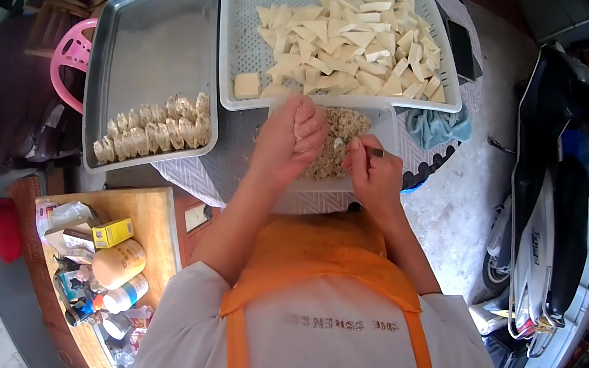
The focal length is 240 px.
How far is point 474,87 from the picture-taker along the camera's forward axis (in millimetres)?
425

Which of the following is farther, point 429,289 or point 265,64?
point 265,64

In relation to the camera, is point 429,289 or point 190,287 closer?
point 190,287

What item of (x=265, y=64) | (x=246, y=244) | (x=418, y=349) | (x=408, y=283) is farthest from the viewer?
(x=265, y=64)

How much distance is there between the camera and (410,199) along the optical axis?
1111 millimetres

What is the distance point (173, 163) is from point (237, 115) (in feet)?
0.508

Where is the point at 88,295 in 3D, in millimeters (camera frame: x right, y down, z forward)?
(-609, 312, 451)

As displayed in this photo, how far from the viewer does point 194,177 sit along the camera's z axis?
431 millimetres

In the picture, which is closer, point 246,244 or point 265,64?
point 246,244

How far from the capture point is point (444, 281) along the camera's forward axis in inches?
45.82

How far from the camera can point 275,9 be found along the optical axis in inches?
14.52

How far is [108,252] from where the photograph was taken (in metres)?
0.444

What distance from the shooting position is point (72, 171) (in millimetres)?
981

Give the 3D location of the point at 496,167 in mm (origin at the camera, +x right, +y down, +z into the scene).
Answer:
(1236, -139, 1071)

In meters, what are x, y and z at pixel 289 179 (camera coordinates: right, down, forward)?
(-0.007, -0.006, 0.302)

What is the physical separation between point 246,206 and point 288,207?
0.145m

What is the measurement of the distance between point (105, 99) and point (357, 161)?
556 mm

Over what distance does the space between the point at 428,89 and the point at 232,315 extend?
19.90 inches

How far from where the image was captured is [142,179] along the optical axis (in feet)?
3.654

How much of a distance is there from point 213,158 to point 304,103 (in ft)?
0.757

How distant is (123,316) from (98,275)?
0.238m

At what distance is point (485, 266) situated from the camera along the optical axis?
3.531 feet

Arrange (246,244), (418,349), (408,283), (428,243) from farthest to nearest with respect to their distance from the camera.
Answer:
1. (428,243)
2. (246,244)
3. (408,283)
4. (418,349)
